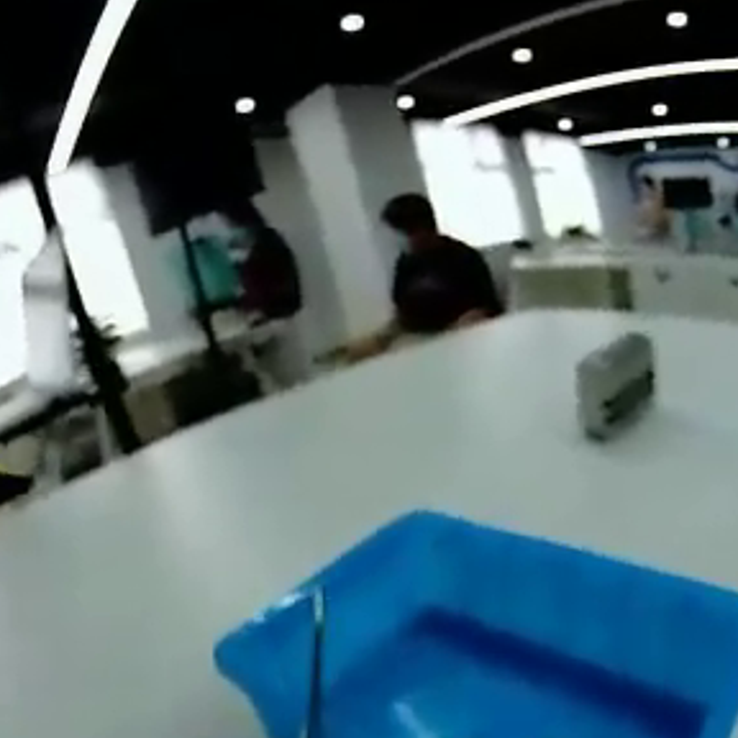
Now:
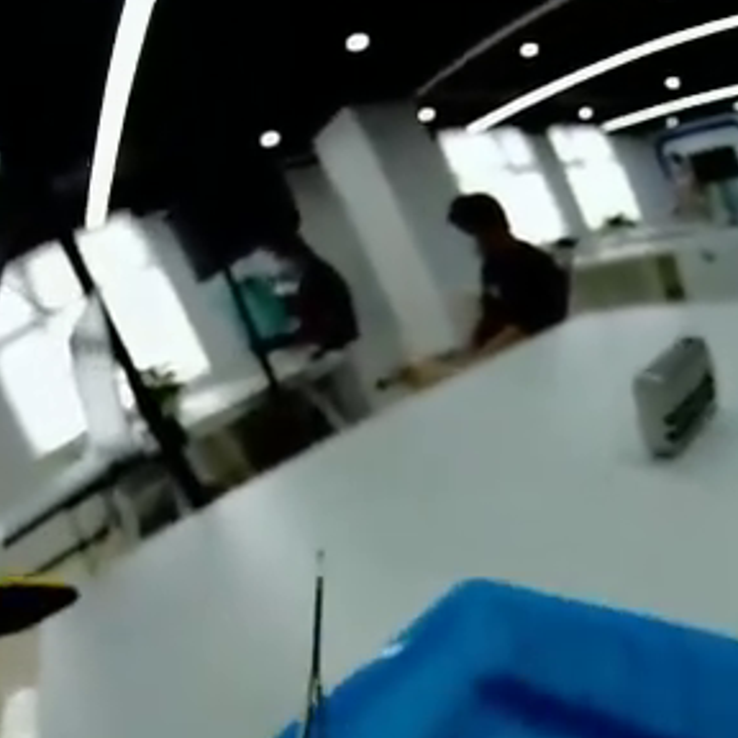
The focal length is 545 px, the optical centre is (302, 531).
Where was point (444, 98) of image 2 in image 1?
[426, 90]
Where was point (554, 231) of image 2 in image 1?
[512, 232]
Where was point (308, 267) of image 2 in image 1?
[260, 238]
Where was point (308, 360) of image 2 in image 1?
[250, 326]
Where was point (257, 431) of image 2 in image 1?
[189, 393]
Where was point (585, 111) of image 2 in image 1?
[565, 122]
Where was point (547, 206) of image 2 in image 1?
[509, 206]
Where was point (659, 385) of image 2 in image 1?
[603, 371]
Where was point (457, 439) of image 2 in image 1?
[397, 406]
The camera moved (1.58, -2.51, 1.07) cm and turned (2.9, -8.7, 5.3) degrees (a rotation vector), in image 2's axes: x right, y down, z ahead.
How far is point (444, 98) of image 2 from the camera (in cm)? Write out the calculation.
Match in image 1: (426, 90)
Lens distortion: too large to triangulate
Estimated depth ≈ 340.9 cm
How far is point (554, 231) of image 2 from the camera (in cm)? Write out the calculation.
Match in image 1: (512, 232)
Lens distortion: too large to triangulate
Estimated depth ≈ 443.3 cm
